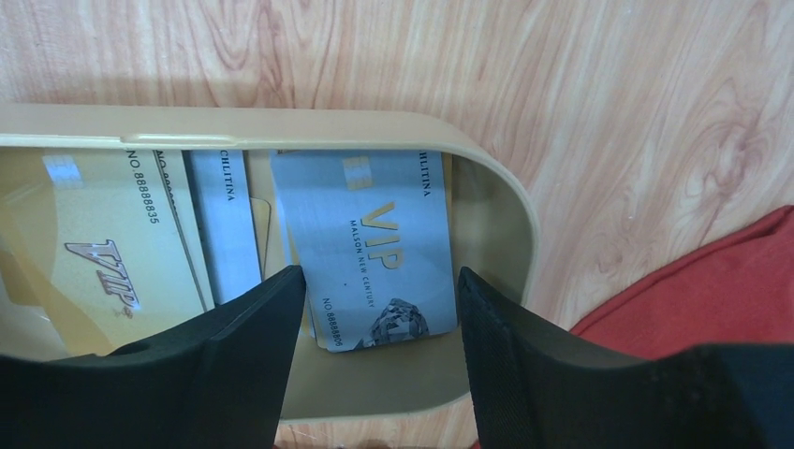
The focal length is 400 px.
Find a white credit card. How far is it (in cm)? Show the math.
Pixel: (216, 166)
Endpoints: (199, 228), (252, 219)
Apparent size = √((252 - 199)² + (228 - 219)²) = 54 px
Real size ≈ 1.8 cm
Depth = focal length × real size / apparent size = 400 × 1.8 / 54 = 13.3 cm
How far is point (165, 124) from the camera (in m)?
0.10
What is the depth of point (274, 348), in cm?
11.2
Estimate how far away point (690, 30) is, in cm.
13.5
